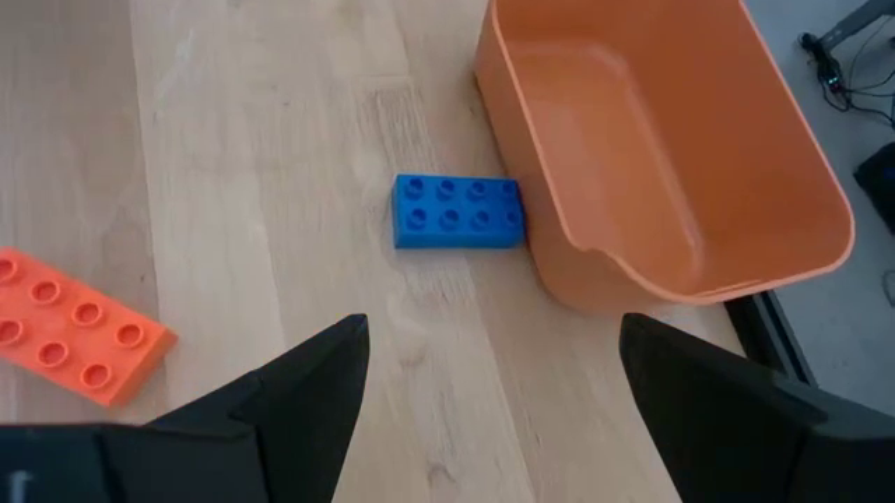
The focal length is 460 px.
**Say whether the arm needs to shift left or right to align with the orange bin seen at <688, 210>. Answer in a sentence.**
Relative to the end effector, the orange bin seen at <688, 210> falls on the right.

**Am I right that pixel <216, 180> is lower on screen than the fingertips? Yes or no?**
No.

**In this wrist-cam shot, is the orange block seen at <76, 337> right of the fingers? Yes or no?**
no

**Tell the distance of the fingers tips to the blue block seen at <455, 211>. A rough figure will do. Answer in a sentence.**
The distance separating the blue block seen at <455, 211> from the fingertips is 114 millimeters.

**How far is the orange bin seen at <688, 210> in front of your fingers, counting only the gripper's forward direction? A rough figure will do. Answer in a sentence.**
In the pointing direction, the distance still to close between the jaws and the orange bin seen at <688, 210> is 177 millimeters.

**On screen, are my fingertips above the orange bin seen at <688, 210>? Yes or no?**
No.

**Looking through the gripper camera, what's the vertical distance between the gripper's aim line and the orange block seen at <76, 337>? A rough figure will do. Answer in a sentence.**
The up/down move of the end effector in its own frame that lines it up with the orange block seen at <76, 337> is 26 millimeters down.

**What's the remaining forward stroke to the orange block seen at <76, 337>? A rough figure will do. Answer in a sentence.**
The axial distance from the jaws to the orange block seen at <76, 337> is 40 millimeters.

